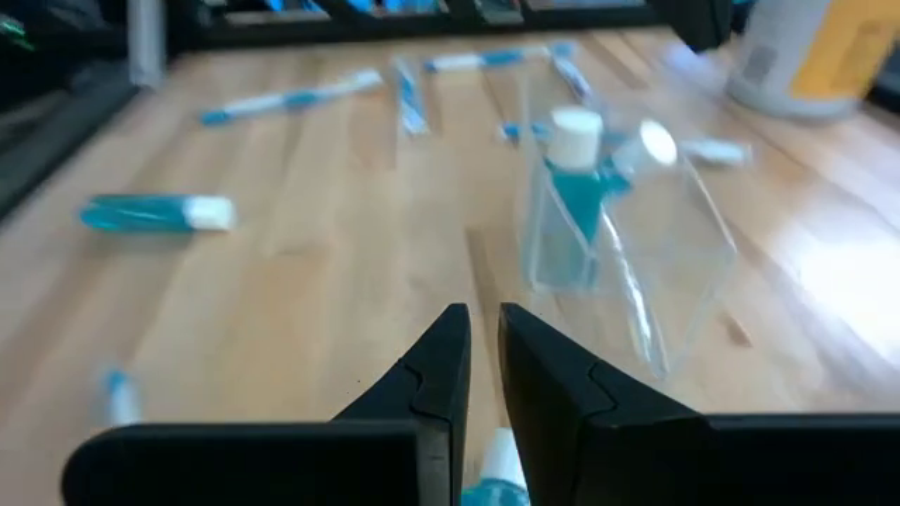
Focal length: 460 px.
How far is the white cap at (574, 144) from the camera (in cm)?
21.5
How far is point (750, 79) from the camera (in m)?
0.419
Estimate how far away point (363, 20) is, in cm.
59.8
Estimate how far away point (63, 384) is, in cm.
21.8
